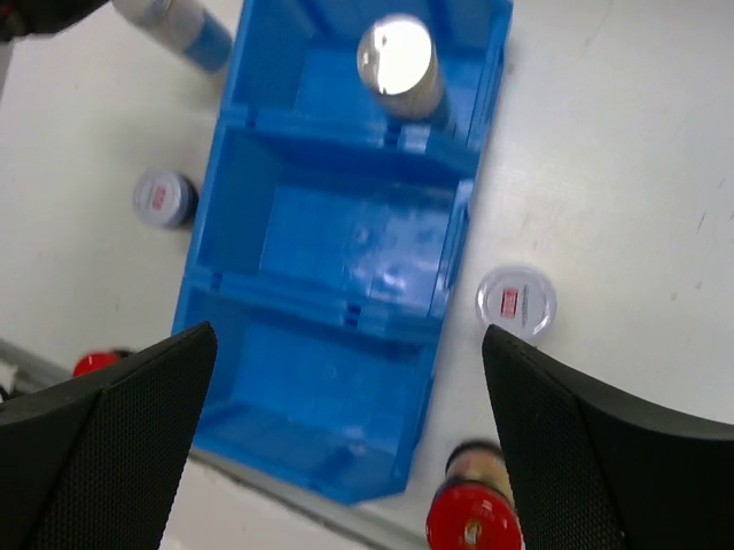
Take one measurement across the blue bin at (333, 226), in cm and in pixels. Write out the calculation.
True size ≈ 24.7 cm
Opposite edges: (199, 202), (460, 260)
Apparent size = √((460 - 199)² + (260 - 202)²) = 267 px
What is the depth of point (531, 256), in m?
0.436
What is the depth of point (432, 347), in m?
0.403
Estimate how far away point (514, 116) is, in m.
0.446
